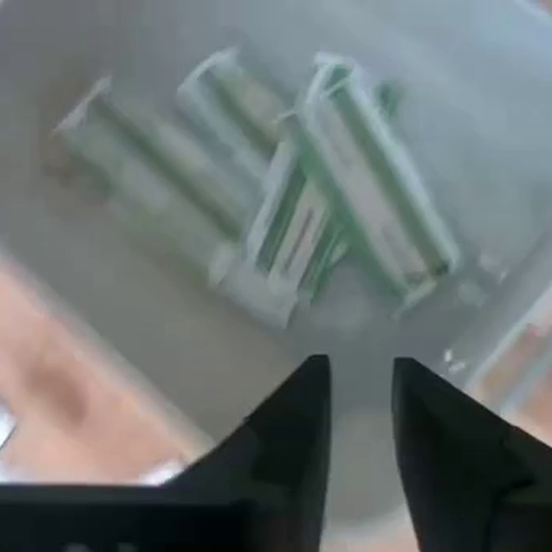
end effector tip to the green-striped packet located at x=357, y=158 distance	0.106 meters
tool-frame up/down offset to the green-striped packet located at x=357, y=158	up by 0.037 meters
